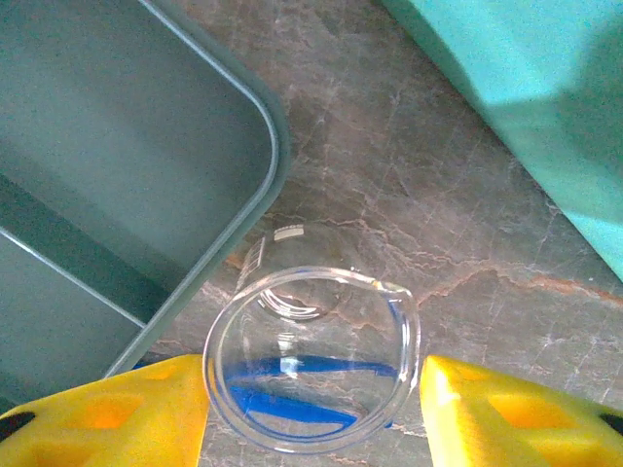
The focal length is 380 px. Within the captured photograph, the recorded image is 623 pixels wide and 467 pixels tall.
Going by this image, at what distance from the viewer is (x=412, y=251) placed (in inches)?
5.71

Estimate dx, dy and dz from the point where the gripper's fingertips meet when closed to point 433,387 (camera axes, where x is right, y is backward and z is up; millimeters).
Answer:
(26, 9, 0)

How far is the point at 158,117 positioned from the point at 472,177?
11.2 centimetres

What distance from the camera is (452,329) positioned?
155 mm

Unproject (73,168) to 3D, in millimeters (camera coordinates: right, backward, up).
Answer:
(-81, -127, 21)

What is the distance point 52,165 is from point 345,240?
10.3 centimetres

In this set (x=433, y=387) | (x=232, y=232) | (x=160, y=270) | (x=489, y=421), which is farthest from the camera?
(x=160, y=270)

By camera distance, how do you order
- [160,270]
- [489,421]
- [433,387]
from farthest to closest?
[160,270] → [433,387] → [489,421]

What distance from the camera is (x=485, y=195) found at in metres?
0.142

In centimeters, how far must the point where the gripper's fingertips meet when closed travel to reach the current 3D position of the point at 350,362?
6.6

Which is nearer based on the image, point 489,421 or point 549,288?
point 489,421

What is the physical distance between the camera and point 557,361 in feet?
0.532

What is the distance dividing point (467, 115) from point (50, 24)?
138mm

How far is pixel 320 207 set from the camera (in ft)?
0.454

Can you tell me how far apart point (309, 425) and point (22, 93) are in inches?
6.30

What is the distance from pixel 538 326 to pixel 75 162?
0.613ft

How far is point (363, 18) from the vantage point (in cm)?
12.4

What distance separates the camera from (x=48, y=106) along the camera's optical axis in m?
0.121

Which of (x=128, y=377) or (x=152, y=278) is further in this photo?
(x=152, y=278)

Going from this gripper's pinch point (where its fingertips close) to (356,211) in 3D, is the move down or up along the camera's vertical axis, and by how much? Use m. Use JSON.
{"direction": "up", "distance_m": 0.042}

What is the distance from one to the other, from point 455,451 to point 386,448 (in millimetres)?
108

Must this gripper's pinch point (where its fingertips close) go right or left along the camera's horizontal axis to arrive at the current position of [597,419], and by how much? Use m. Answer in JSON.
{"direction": "right", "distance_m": 0.046}

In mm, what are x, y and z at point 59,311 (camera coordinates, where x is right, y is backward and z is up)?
(-94, -138, -30)

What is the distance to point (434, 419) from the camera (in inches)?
3.34

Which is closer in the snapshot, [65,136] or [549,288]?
[65,136]

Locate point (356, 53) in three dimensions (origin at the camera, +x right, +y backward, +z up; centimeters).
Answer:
(1.4, -12.7, 5.9)

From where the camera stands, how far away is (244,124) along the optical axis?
0.418 feet
